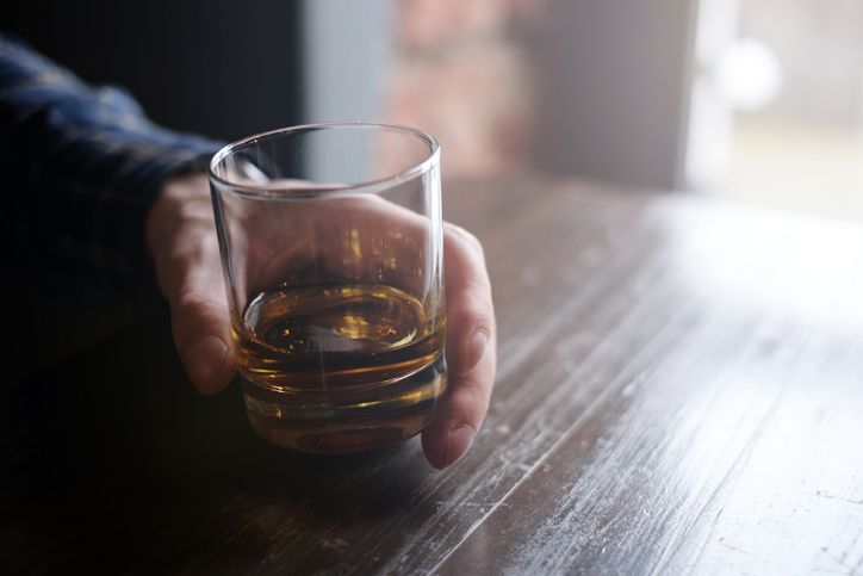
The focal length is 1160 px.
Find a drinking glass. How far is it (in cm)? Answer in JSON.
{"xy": [334, 283], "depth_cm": 39.7}
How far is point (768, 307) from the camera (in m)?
0.519
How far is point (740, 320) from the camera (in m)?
0.507
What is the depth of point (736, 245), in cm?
59.1
